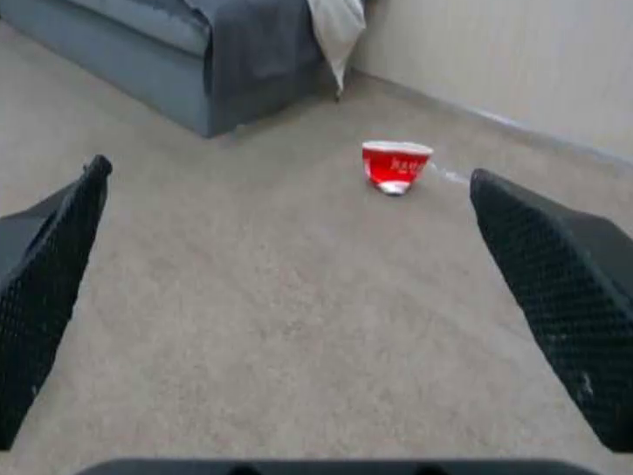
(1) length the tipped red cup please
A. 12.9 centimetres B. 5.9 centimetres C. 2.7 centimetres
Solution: A.
